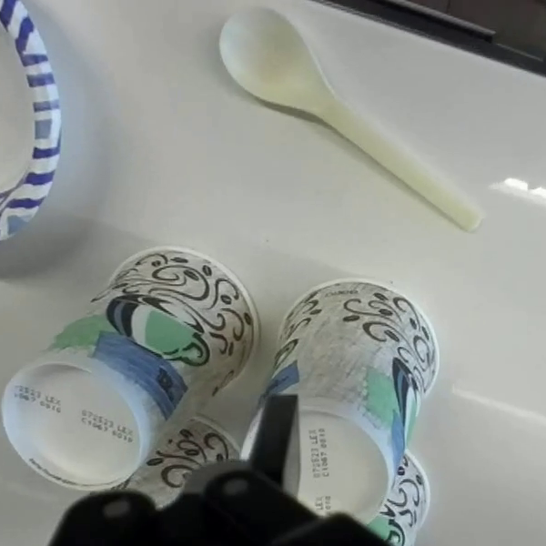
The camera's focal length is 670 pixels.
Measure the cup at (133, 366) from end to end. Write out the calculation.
Real size ≈ 13.3 cm
Edge pixels: (36, 468), (227, 270)
Size in the image = sqrt((227 - 36)^2 + (468 - 270)^2) = 275 px
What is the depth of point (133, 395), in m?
0.26
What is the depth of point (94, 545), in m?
0.10
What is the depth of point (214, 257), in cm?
35.3
